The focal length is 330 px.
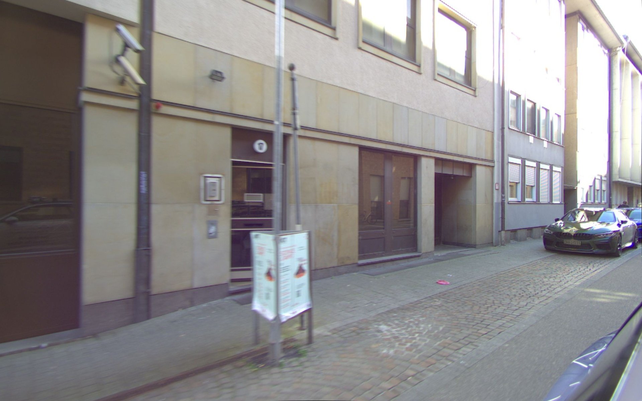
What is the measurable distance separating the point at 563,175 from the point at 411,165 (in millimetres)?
11283

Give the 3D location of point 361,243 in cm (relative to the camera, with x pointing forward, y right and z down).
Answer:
(765, 104, 103)

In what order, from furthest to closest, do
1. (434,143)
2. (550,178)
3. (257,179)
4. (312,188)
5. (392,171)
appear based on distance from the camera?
(550,178)
(434,143)
(392,171)
(312,188)
(257,179)

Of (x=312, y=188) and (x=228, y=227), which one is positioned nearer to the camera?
(x=228, y=227)

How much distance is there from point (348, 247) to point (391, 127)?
3066 mm

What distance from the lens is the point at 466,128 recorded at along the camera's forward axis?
10.4 metres

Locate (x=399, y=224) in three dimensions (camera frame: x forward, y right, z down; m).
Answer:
(9.06, 2.26, 0.74)

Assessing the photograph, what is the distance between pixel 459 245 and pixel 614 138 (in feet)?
62.7

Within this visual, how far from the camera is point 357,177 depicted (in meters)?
7.43

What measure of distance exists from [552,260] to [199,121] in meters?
9.22

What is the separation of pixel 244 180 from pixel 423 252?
5.26m

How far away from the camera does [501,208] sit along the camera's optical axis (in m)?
11.7

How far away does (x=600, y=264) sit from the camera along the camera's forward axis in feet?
27.2

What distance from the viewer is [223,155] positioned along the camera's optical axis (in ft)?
18.1

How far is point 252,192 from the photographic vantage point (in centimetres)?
624

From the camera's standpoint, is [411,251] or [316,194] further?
[411,251]

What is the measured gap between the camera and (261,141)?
19.7 feet

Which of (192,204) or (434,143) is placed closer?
(192,204)

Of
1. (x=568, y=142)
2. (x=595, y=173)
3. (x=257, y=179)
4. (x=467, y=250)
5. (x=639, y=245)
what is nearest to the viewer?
(x=257, y=179)

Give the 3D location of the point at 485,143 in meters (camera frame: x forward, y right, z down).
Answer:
(11.12, 5.65, -1.70)

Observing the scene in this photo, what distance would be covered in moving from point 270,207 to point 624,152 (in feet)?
98.0

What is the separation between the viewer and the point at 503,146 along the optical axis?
11.8 metres

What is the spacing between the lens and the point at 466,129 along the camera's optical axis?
10.4 metres
